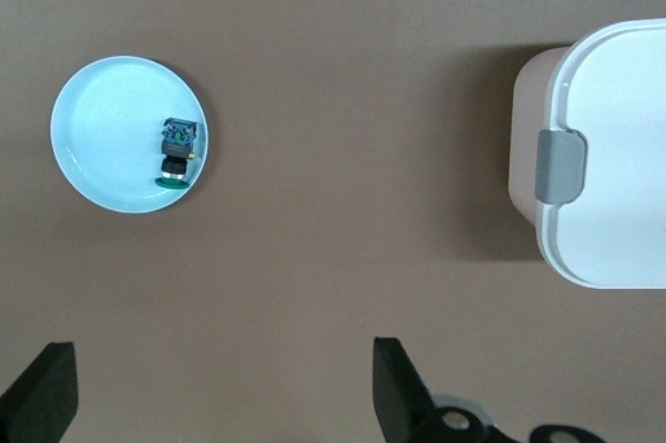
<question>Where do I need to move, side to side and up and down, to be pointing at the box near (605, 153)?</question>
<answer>12.4 inches right, 1.7 inches up</answer>
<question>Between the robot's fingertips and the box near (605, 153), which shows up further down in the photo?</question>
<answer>the robot's fingertips</answer>
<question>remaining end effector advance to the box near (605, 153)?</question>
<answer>11.0 inches</answer>
